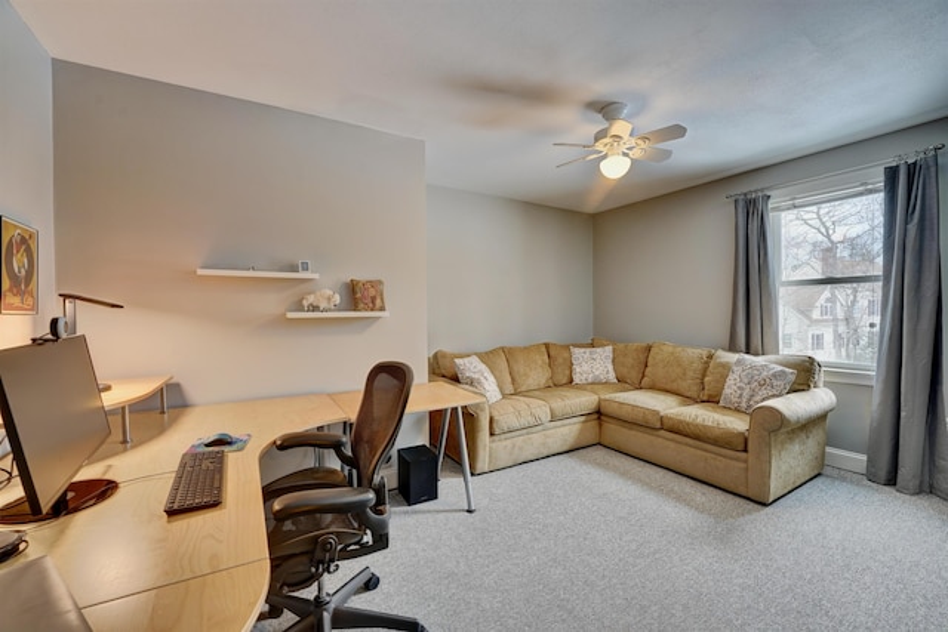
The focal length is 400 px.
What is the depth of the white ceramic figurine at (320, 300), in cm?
260.0
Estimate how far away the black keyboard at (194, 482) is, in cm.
129.4
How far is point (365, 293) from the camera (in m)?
2.76
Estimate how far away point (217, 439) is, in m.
1.71
